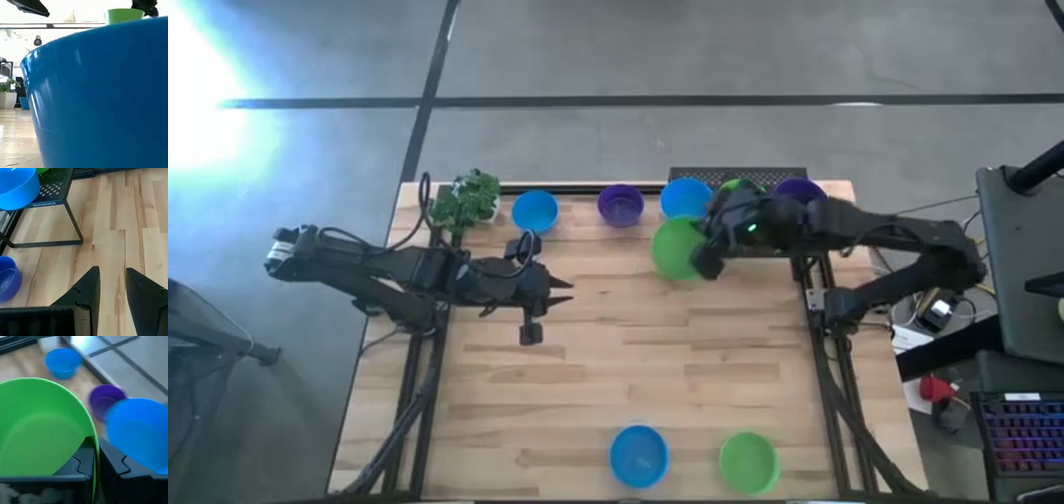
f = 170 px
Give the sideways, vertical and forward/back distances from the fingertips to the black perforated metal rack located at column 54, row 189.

10.6 centimeters to the left, 4.7 centimeters up and 27.2 centimeters forward, relative to the hand.

